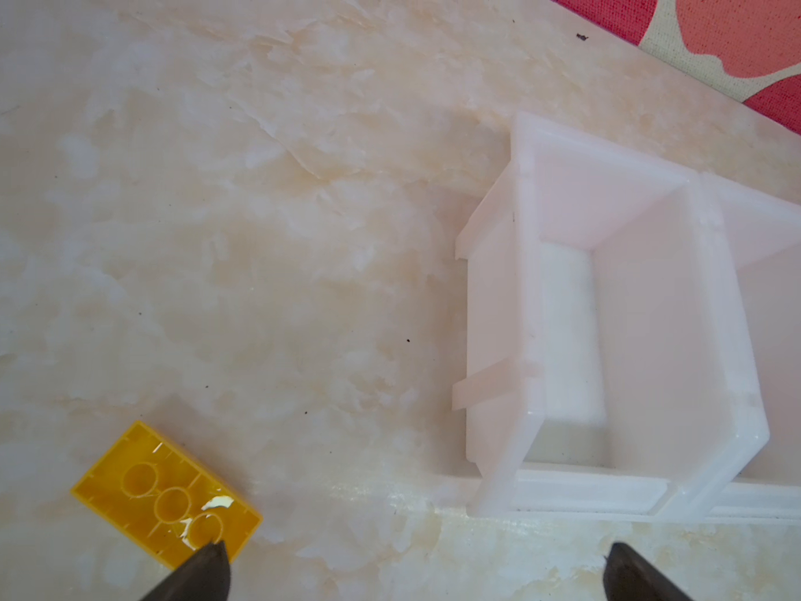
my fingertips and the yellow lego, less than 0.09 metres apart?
Nope.
